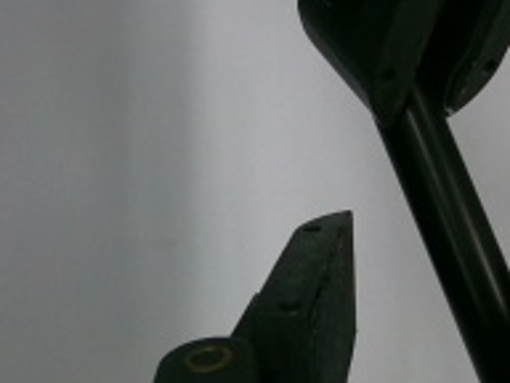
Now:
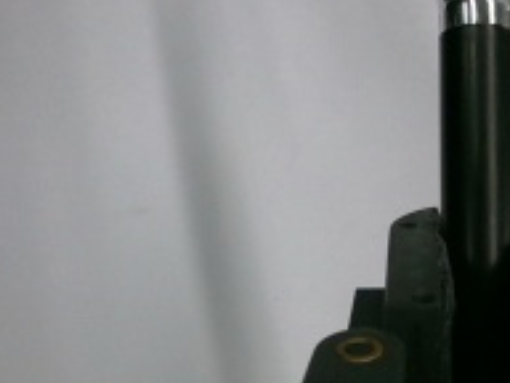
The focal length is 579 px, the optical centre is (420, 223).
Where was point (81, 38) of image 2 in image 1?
[135, 42]
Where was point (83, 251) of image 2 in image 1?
[103, 278]
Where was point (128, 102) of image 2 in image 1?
[173, 121]
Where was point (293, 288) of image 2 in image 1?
hidden
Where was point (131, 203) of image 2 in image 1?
[159, 232]
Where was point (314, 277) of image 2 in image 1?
hidden
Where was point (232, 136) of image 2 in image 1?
[270, 175]
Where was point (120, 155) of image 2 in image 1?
[156, 179]
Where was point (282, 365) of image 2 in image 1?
out of view
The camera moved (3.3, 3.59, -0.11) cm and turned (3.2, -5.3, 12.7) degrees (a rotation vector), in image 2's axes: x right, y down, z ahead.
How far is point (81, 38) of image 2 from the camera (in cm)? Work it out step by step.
In image 1: (135, 42)
Lens distortion: small
Corrected for the turn = (135, 42) rotated by (-3.2, 5.3, -12.7) degrees = (174, 141)
Parallax in y = 141 − 38 = 103 px
Pixels from centre = 141 − 223 = -82 px
Depth = (focal length × move down − pixels from centre × move ahead) / parallax = (579 × 3.59 − (-82) × (-0.11)) / 103 = (2078.61 − 9.02) / 103 = 2069.59 / 103 = 20.1 cm
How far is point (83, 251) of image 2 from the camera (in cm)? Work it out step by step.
In image 1: (103, 278)
Lens distortion: small
Corrected for the turn = (103, 278) rotated by (-3.2, 5.3, -12.7) degrees = (189, 368)
Parallax in y = 368 − 251 = 117 px
Pixels from centre = 368 − 223 = 145 px
Depth = (focal length × move down − pixels from centre × move ahead) / parallax = (579 × 3.59 − 145 × (-0.11)) / 117 = (2078.61 − (-15.95)) / 117 = 2094.56 / 117 = 17.9 cm
